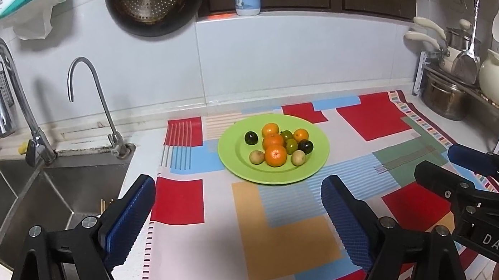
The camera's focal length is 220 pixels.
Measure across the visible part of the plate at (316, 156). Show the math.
Actual span ≈ 21.9 cm
Edges: (217, 146), (329, 151)
Apparent span = √((329 - 217)² + (151 - 146)²) = 112 px
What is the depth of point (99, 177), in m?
0.41
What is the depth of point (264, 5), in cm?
50.7
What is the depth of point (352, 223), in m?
0.07
